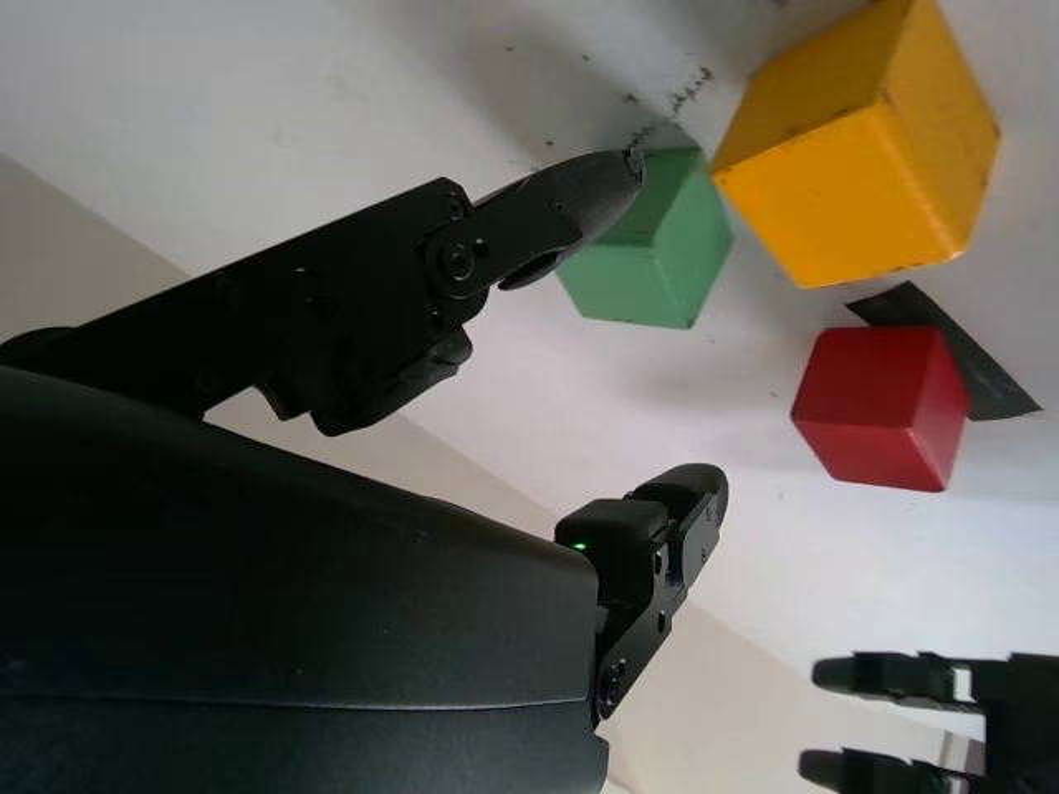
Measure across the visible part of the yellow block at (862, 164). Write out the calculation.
Actual size ≈ 6.7 cm
Edges: (802, 44), (914, 266)
Size in the image = sqrt((914 - 802)^2 + (266 - 44)^2) = 249 px
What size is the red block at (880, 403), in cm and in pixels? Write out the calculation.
Actual size ≈ 6.8 cm
Edges: (797, 393), (965, 414)
Size in the image = sqrt((965 - 797)^2 + (414 - 393)^2) = 169 px
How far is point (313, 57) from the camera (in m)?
0.283
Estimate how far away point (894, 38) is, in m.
0.143
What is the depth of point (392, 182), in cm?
33.9
